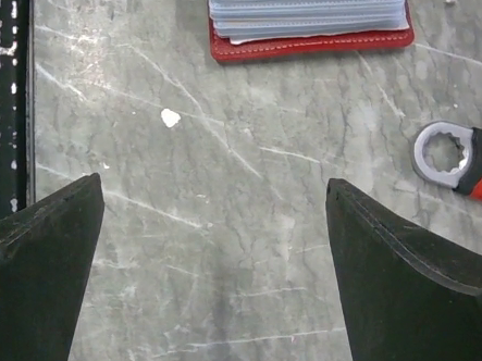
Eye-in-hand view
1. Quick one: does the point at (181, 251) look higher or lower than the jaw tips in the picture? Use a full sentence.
The point at (181, 251) is lower in the picture.
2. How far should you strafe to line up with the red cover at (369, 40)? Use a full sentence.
Measured sideways from the fingers, the position of the red cover is 7.6 centimetres to the right.
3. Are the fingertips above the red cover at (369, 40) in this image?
No.
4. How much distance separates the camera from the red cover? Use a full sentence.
The red cover appears at a camera distance of 23.8 centimetres.
